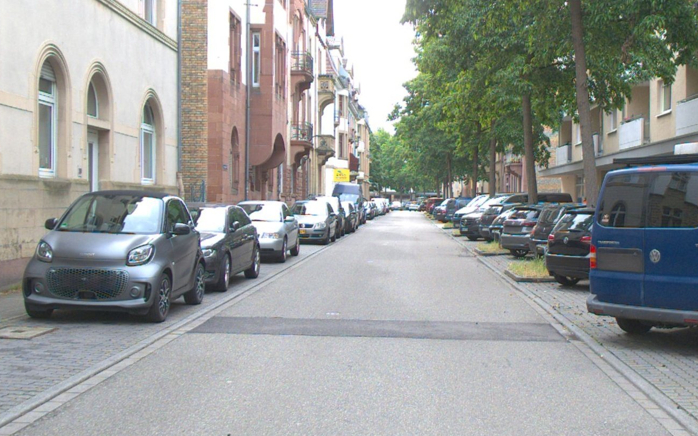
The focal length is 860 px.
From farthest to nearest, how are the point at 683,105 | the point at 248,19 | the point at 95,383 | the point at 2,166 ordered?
the point at 248,19 > the point at 683,105 > the point at 2,166 > the point at 95,383

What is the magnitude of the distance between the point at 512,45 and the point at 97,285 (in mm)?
18165

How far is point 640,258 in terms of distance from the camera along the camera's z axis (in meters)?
9.18

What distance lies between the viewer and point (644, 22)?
1633 centimetres

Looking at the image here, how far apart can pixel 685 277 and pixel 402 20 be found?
34.1ft

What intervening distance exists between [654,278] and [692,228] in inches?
26.2

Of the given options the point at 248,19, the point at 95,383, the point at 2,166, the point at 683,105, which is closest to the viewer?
the point at 95,383

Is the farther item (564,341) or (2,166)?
(2,166)

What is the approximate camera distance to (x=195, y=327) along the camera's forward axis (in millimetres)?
10639

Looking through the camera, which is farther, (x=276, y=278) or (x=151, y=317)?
(x=276, y=278)

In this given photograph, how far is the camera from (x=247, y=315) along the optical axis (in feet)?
38.1

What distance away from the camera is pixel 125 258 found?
10527mm

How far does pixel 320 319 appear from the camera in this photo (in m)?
11.2

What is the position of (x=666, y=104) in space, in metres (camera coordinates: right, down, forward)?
(12.72, -4.34, 33.88)

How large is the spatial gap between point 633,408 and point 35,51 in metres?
11.7

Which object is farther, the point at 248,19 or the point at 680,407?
the point at 248,19

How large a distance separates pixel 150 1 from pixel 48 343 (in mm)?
14673

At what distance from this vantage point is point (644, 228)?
360 inches

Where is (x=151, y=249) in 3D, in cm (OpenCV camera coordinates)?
(-237, 36, 1064)

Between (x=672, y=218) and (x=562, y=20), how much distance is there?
12256mm

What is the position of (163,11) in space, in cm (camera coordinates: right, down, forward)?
(-470, -501, 2230)

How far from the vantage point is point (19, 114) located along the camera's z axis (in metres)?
14.2

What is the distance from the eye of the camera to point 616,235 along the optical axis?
945 cm
